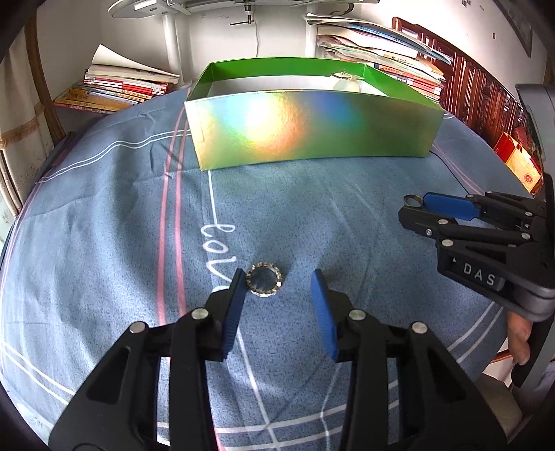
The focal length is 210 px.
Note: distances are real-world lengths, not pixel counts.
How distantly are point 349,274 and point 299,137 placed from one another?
0.124m

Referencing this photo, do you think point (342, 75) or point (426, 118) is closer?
point (426, 118)

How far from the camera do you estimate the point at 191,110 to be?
14.3 cm

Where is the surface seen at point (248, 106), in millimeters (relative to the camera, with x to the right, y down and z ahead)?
(-23, -89, 150)

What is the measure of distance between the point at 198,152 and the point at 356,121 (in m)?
0.148

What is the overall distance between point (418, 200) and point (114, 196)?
304mm

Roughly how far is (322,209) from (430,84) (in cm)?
52.2

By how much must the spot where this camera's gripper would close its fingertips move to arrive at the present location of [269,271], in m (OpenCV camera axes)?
(-0.005, -0.003, 0.003)

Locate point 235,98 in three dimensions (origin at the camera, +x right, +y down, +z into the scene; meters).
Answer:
(-0.032, -0.093, 0.142)

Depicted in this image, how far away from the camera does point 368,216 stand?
163mm

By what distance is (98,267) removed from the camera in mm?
128

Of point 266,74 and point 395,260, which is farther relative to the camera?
point 266,74

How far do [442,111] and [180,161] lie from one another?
12.03 inches

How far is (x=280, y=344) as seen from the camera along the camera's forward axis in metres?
0.105

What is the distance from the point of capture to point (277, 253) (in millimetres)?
143

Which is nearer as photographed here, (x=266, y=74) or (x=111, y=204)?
(x=111, y=204)

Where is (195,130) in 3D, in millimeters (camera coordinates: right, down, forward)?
(-68, -75, 158)

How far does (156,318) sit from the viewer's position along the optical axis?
10.8 cm

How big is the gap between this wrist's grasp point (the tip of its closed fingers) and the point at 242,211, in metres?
0.060

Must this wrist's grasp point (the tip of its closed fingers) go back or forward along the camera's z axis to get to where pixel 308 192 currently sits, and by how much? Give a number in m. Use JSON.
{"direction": "forward", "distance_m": 0.048}

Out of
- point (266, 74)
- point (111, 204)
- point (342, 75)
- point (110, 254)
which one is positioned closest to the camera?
point (110, 254)

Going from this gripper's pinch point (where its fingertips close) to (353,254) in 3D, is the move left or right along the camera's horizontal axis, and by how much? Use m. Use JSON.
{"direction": "right", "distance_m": 0.054}

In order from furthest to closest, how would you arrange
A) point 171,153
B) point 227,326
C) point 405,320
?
1. point 171,153
2. point 405,320
3. point 227,326

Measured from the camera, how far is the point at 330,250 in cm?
14.4

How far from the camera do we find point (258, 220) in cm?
16.0

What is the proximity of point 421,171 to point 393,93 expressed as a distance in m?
0.146

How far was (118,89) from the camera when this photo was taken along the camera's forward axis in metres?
0.297
